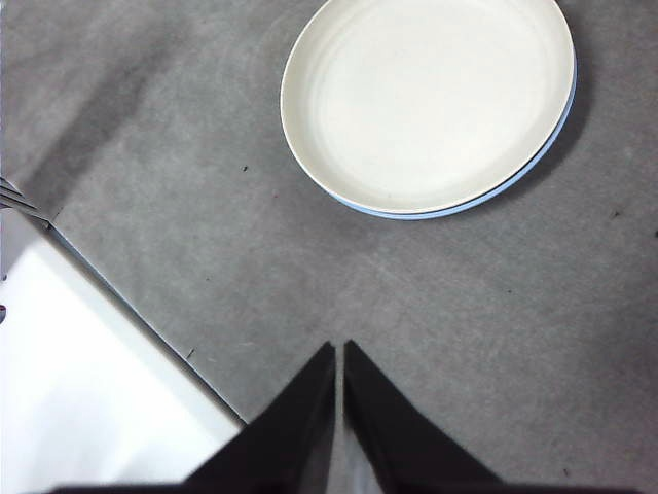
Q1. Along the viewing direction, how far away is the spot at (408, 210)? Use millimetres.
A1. Depth: 310 millimetres.

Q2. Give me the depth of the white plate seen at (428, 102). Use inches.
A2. Looks like 13.6 inches.

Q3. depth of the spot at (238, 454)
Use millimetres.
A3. 73 millimetres, roughly.

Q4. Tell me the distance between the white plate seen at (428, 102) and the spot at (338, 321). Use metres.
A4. roughly 0.175 metres

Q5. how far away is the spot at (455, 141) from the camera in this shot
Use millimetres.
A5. I'd say 328 millimetres.

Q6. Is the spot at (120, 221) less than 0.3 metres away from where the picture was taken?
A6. no

